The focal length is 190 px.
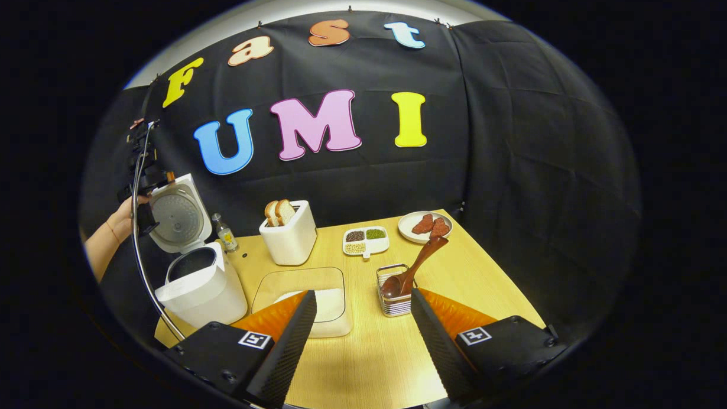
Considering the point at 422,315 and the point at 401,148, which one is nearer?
the point at 422,315

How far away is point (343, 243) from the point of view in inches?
25.13

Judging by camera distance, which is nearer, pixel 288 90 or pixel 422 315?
pixel 422 315

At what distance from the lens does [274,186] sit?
757mm

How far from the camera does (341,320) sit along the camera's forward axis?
0.278 meters

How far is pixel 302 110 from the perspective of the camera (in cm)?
64.8

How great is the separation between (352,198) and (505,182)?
0.752 metres

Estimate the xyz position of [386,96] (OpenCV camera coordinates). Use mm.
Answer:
(99, -522, 680)

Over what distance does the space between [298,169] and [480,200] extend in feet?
3.012

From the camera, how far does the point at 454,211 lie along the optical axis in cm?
99.4

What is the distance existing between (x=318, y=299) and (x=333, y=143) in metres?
0.643

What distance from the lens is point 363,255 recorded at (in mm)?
562

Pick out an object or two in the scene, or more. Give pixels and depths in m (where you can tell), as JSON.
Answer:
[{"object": "chopstick holder", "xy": [394, 294], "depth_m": 0.340}, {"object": "counter", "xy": [372, 359]}]

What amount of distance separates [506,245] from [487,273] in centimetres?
53.4

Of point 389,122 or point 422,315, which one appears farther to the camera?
point 389,122

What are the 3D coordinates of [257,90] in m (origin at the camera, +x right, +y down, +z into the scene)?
(-0.443, -0.555, 0.560)

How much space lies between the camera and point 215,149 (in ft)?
2.019

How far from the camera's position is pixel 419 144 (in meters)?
0.798
